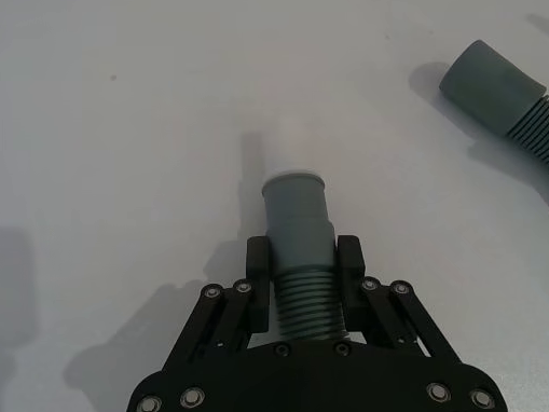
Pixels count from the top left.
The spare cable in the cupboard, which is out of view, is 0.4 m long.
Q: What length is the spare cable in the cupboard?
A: 0.4 m
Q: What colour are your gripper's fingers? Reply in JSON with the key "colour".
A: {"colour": "black"}
Q: How much distance separates the camera from the cuff located at 294,208?
A: Estimated at 16.8cm.
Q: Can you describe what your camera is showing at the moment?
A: My gripper's two black fingers are on either side of a grey-green ribbed hose with a smooth end piece. Another similar hose end comes into view at the upper right. Both are over a plain, pale surface with soft shadows on it.
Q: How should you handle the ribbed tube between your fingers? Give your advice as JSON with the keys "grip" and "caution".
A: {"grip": "hold it by the smooth end piece with gentle, even pressure", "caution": "avoid crushing or sharply bending the ribbed part"}
